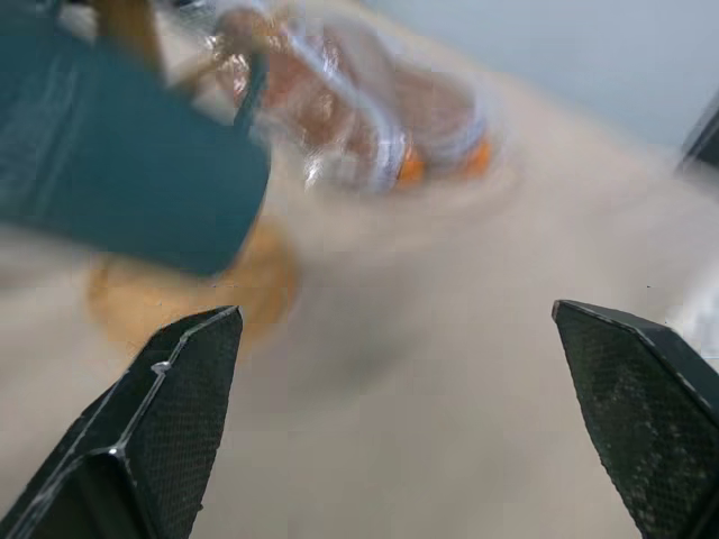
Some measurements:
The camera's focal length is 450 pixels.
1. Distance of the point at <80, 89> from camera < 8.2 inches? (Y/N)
Y
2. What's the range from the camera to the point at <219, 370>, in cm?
~8.7 centimetres
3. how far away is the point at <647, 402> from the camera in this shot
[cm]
~6.8 centimetres
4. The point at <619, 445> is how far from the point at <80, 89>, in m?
~0.142 metres
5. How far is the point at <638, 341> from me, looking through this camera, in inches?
~2.8 inches
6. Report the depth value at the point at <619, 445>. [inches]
~3.0 inches
